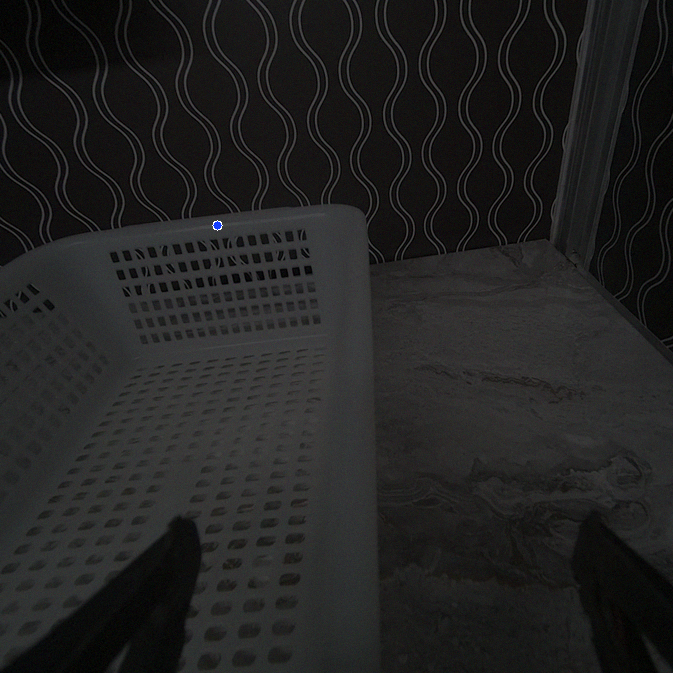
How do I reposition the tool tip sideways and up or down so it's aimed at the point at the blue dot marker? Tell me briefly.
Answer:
Move the gripper 5.0 inches to the left and 0.9 inches up.
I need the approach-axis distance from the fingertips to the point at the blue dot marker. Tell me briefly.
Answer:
Something like 9.1 inches.
